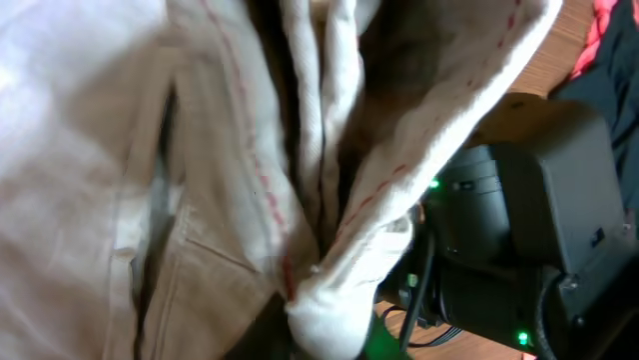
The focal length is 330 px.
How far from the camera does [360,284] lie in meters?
0.07

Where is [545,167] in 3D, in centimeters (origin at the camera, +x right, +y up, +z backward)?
(7.1, 0.4, -10.2)

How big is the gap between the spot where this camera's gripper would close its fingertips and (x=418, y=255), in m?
0.10

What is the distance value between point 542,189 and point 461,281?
0.234ft

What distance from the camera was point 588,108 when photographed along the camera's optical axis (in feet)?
0.36

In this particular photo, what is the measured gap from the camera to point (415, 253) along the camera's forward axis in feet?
0.59

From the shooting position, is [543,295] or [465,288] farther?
[465,288]

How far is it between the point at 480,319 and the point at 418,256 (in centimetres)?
4.1

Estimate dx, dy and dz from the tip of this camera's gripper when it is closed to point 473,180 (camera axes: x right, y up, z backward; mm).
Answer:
(59, 34, -27)

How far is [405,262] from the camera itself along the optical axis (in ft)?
0.61

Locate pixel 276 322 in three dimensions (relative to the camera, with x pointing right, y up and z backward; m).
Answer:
(-0.009, -0.029, -0.067)

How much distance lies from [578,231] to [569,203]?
13mm

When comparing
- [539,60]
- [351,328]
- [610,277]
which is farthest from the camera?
[539,60]

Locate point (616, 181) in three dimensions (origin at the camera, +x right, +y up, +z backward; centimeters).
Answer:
(11.0, 0.0, -12.0)

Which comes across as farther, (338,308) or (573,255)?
(573,255)

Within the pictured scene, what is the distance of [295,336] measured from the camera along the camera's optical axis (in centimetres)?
6.6

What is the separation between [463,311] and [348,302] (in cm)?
11.9

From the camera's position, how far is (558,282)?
0.373 feet

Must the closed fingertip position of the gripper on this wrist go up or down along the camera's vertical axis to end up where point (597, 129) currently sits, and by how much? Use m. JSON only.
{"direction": "up", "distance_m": 0.051}

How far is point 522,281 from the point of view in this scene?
0.421 ft

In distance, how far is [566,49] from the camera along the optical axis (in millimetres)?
470

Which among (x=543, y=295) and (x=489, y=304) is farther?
(x=489, y=304)

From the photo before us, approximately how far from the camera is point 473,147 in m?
0.12

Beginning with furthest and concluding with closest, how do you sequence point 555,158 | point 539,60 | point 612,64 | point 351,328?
point 612,64
point 539,60
point 555,158
point 351,328

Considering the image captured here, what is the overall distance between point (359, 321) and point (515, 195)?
0.271 ft

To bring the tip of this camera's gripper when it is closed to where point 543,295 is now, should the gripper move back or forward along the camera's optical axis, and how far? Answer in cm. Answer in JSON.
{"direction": "forward", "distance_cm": 2.3}

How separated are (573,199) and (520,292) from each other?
1.81 inches
